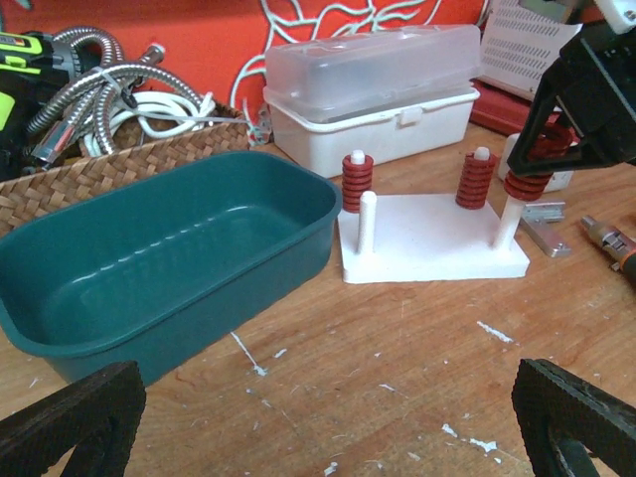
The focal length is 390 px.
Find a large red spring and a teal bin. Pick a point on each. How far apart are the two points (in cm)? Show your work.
Large red spring: at (553, 143), depth ≈ 26.2 cm
Teal bin: at (144, 272), depth ≈ 33.7 cm
Difference in the image plane ≈ 32.7 cm
Depth difference = 33.7 - 26.2 = 7.5 cm
Straight-line distance = sqrt(difference in the image plane^2 + depth difference^2) = sqrt(32.7^2 + 7.5^2) = 33.5 cm
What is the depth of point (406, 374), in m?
0.259
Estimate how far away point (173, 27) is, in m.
0.478
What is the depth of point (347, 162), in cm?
36.8
